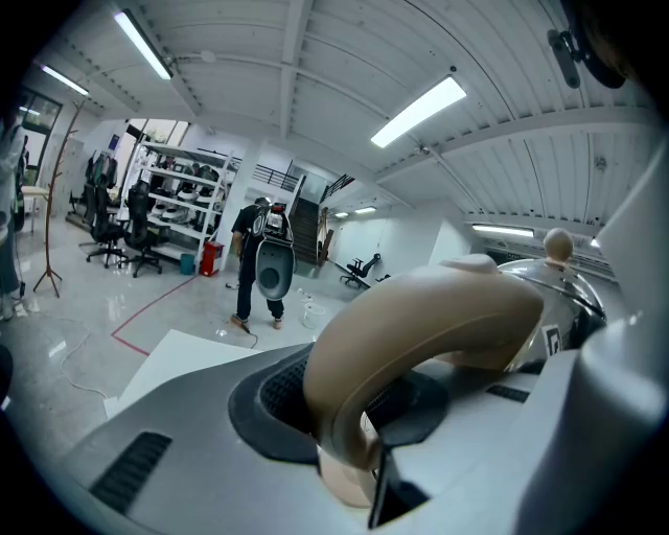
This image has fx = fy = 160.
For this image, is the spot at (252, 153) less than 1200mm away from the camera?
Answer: No.
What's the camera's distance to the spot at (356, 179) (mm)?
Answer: Approximately 3121mm.
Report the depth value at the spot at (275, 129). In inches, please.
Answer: Approximately 90.3in.
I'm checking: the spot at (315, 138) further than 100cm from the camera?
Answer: Yes.
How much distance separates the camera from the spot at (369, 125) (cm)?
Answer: Approximately 178.3cm.
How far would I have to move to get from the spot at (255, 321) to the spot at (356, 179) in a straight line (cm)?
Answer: Approximately 322.7cm.
